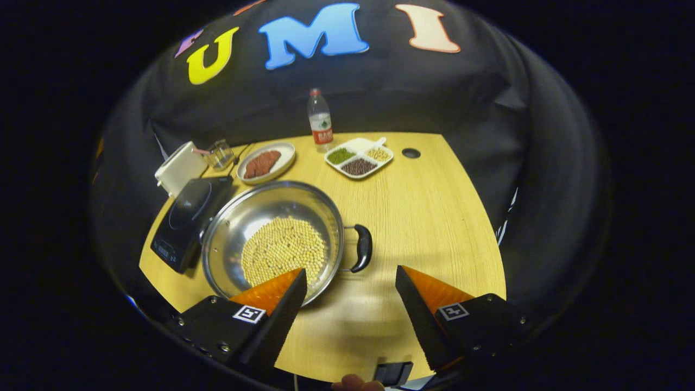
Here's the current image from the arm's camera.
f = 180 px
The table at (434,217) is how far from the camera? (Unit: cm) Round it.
31 cm.

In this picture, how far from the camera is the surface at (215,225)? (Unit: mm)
287 mm.

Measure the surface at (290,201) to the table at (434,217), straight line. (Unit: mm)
295 mm.

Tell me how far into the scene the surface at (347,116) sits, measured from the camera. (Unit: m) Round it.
0.55 m.

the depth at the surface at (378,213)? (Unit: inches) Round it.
13 in.

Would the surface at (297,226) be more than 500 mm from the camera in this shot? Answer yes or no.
No.

